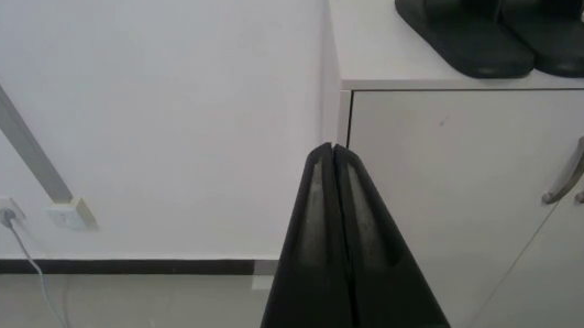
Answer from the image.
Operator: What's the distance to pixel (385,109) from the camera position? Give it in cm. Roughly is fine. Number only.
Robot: 26
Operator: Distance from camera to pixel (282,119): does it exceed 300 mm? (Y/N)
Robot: Y
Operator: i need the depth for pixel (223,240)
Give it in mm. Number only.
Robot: 779
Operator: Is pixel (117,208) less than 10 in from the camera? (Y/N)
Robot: N
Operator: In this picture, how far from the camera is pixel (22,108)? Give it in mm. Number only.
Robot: 561
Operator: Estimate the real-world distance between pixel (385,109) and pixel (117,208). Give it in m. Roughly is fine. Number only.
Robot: 0.63
